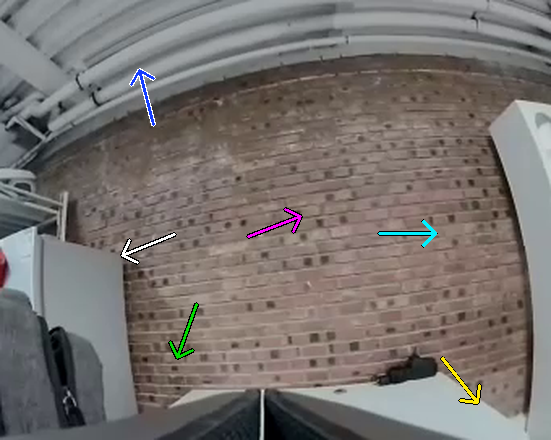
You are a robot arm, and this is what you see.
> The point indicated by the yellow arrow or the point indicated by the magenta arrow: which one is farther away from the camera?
the point indicated by the magenta arrow
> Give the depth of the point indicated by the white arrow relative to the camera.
approx. 127.3 cm
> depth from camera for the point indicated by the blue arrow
approx. 130.1 cm
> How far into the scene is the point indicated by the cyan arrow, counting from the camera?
approx. 106.7 cm
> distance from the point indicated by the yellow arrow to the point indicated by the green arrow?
approx. 131.7 cm
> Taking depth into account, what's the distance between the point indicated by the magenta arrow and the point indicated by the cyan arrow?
approx. 65.3 cm
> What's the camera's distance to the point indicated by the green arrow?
approx. 106.2 cm
